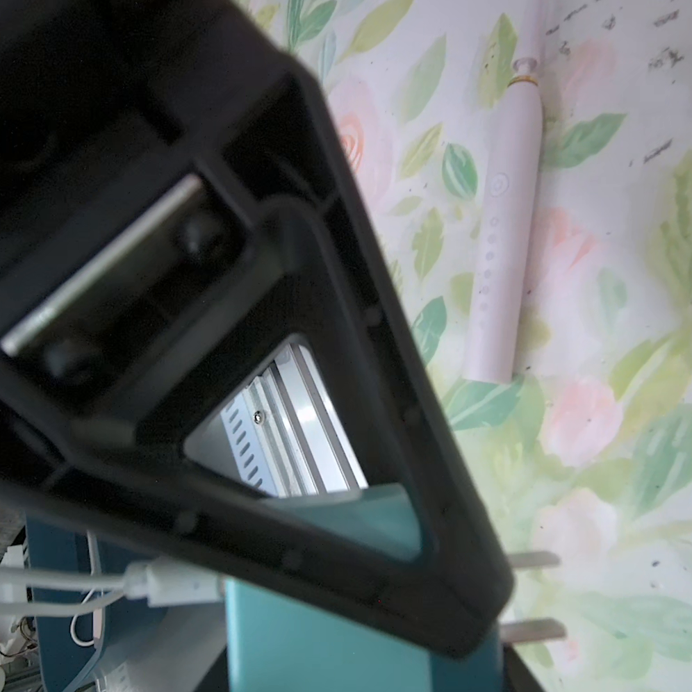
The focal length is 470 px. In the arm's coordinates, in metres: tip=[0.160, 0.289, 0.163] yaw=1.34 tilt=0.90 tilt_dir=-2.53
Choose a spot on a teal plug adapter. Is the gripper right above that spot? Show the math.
Teal plug adapter: pixel (332, 674)
Going straight down, the gripper lands at: (610, 535)
Offset right in the picture ≈ 0.011 m, ignoring height (the point only appears left of the landing spot because of the viewpoint)
Offset up in the picture ≈ 0.007 m, ignoring height (the point only appears below the landing spot because of the viewpoint)
Picture right, in the arm's axes = (cos(yaw), sin(yaw)) = (cos(1.34), sin(1.34)) = (0.229, 0.973)
Picture up, in the arm's axes = (-sin(yaw), cos(yaw)) = (-0.973, 0.229)
Move = offset right · picture right + offset up · picture up = 0.011 · (0.229, 0.973) + 0.007 · (-0.973, 0.229) = (-0.004, 0.012) m
Target = tip + move = (0.160, 0.289) + (-0.004, 0.012) = (0.156, 0.301) m
Length of the move = √((-0.004)² + 0.012²) = 0.013 m
Lined up (within 0.02 m)? 0.013 < 0.02, so yes
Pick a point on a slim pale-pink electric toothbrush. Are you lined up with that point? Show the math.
Slim pale-pink electric toothbrush: pixel (502, 228)
Going straight down, the gripper lands at: (610, 535)
Offset right in the picture ≈ -0.036 m
Offset up in the picture ≈ 0.133 m
Picture right, in the arm's axes = (cos(yaw), sin(yaw)) = (cos(1.34), sin(1.34)) = (0.229, 0.973)
Picture up, in the arm's axes = (-sin(yaw), cos(yaw)) = (-0.973, 0.229)
Move = offset right · picture right + offset up · picture up = -0.036 · (0.229, 0.973) + 0.133 · (-0.973, 0.229) = (-0.138, -0.005) m
Target = tip + move = (0.160, 0.289) + (-0.138, -0.005) = (0.022, 0.284) m
Length of the move = √((-0.138)² + (-0.005)²) = 0.138 m
Lined up (within 0.02 m)? 0.138 ≥ 0.02, so no
